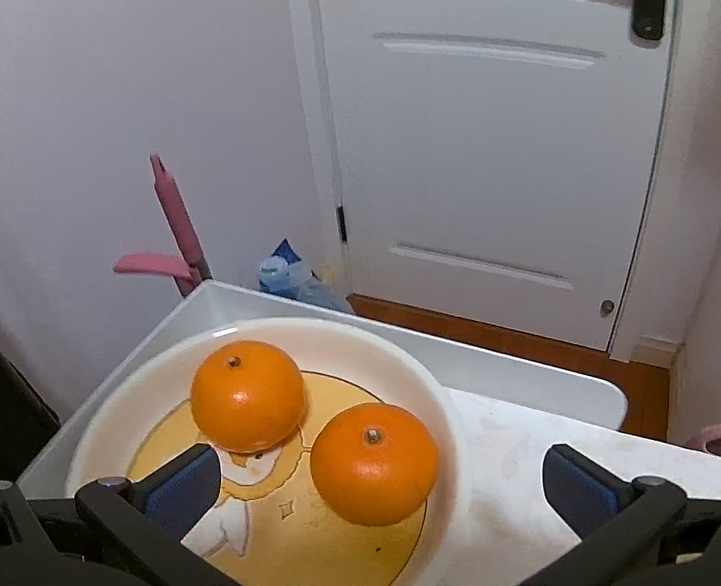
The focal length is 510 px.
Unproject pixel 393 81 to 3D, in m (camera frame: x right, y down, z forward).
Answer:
(0.071, -0.483, 1.114)

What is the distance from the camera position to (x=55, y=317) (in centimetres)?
71.6

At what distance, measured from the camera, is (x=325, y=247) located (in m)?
1.490

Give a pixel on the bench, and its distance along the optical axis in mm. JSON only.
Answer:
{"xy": [516, 457], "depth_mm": 259}

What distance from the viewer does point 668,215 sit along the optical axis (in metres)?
0.996

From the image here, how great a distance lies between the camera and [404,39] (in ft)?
3.408

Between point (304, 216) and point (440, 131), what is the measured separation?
0.432m

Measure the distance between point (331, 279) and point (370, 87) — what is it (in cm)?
60.4

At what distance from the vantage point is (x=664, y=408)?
3.753 feet

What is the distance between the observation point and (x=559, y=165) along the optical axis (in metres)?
1.060

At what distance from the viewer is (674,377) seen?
3.805 ft

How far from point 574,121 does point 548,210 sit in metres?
0.232

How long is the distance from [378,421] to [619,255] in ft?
3.569

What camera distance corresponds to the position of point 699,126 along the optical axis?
33.48 inches

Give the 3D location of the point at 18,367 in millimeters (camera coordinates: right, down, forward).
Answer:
(-521, 104, 658)

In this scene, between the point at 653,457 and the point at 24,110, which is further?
the point at 24,110

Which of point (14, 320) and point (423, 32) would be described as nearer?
point (14, 320)

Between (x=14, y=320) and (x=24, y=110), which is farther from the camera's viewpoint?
(x=14, y=320)
